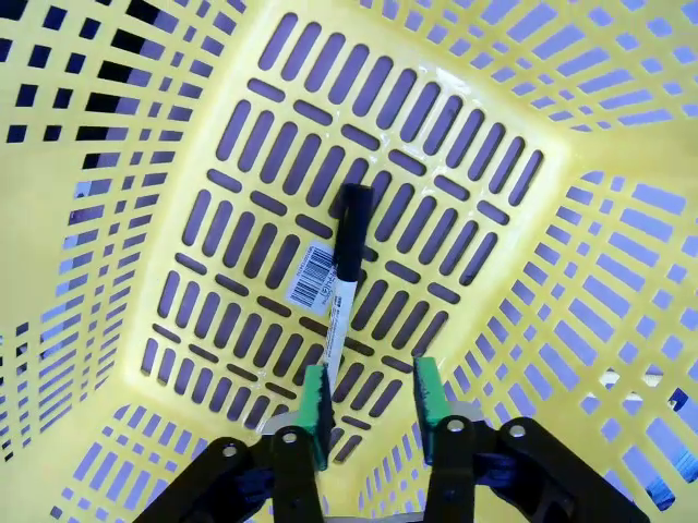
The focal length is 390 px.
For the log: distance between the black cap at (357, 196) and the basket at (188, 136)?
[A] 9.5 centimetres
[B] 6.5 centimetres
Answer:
A
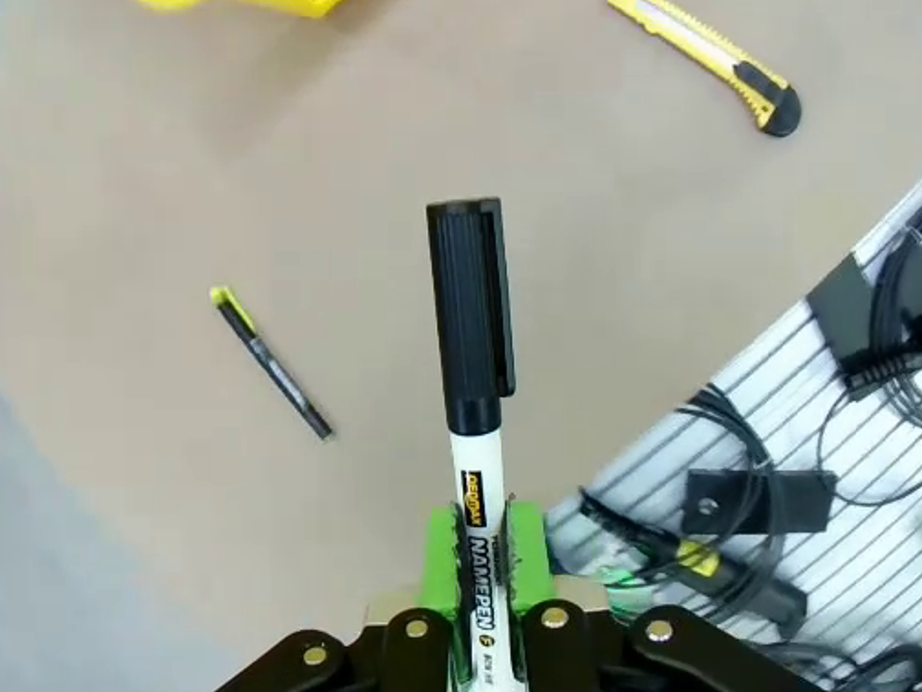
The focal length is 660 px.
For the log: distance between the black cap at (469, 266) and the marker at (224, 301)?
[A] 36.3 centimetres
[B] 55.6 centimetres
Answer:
A
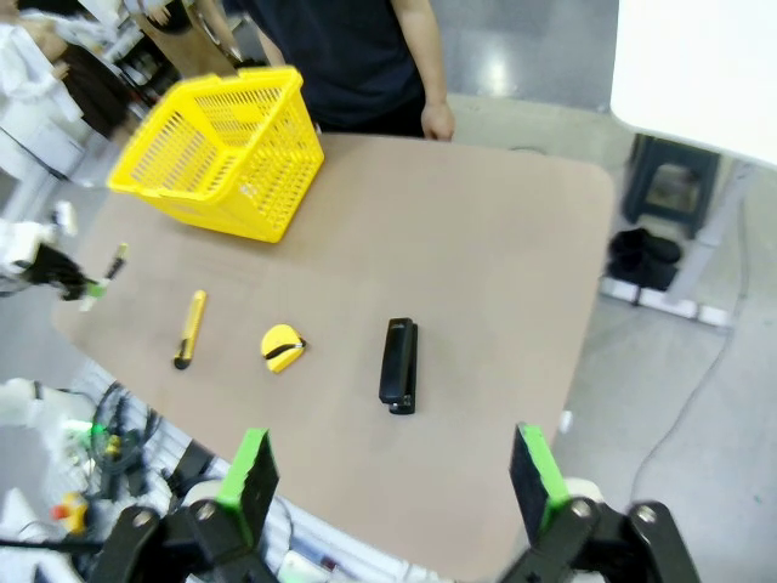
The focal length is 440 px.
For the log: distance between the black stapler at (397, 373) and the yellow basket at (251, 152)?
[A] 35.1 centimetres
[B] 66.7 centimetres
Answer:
A
